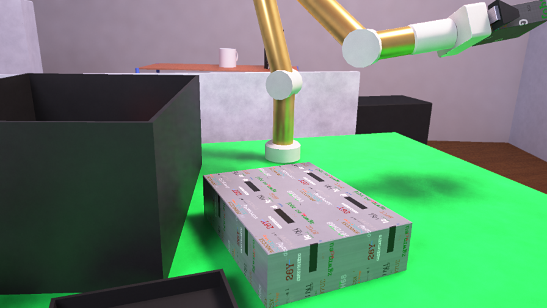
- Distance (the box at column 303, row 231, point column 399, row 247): 4.3 inches.
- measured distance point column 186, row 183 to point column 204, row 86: 23.9 inches.
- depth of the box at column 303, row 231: 15.8 inches.
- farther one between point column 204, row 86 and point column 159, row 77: Point column 204, row 86.
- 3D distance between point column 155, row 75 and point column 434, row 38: 18.4 inches.
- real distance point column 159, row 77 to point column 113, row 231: 16.1 inches.
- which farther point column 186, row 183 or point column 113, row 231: Point column 186, row 183.
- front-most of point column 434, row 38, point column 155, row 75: Point column 434, row 38.
